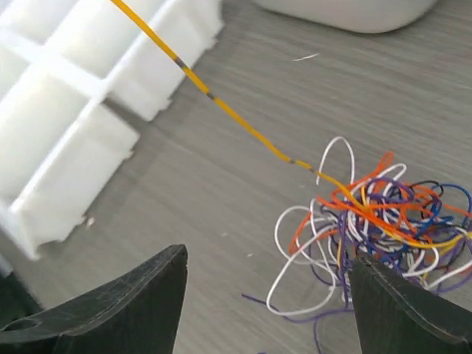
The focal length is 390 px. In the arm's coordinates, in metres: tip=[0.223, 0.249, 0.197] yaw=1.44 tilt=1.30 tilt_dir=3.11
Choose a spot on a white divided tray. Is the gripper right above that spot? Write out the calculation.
White divided tray: at (45, 48)
Going straight down, the gripper lands at: (350, 321)
Error right in the picture ≈ -0.297 m
Error up in the picture ≈ 0.292 m
Picture right, in the arm's axes = (cos(yaw), sin(yaw)) = (cos(1.44), sin(1.44)) = (0.130, 0.991)
Picture up, in the arm's axes = (-sin(yaw), cos(yaw)) = (-0.991, 0.130)
Move = error right * picture right + error up * picture up = -0.297 * (0.130, 0.991) + 0.292 * (-0.991, 0.130) = (-0.328, -0.256) m
Target = tip + move = (0.223, 0.249) + (-0.328, -0.256) = (-0.105, -0.007) m
Length of the move = sqrt((-0.328)^2 + (-0.256)^2) = 0.416 m
Lined up (within 0.02 m)? 0.416 >= 0.02, so no
